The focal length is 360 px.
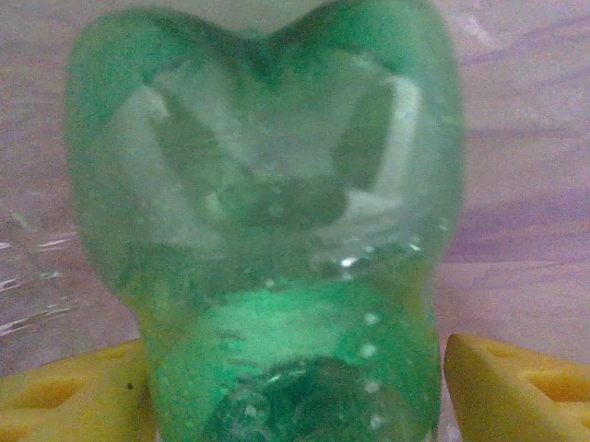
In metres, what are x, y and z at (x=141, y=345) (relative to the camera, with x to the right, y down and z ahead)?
(-0.037, 0.029, 0.084)

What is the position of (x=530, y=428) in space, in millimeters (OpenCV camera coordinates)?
(39, 35, 60)

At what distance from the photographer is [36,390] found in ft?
0.23

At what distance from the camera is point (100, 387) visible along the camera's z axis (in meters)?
0.07

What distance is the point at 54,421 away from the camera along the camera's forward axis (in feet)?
0.18

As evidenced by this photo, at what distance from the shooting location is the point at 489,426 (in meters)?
0.07

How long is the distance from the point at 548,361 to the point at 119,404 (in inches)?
3.40

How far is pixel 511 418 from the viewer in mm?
65

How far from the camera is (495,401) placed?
0.07 meters

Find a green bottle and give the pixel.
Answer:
(267, 230)

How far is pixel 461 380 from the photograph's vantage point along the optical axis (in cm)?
8.4

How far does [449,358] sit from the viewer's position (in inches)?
3.57
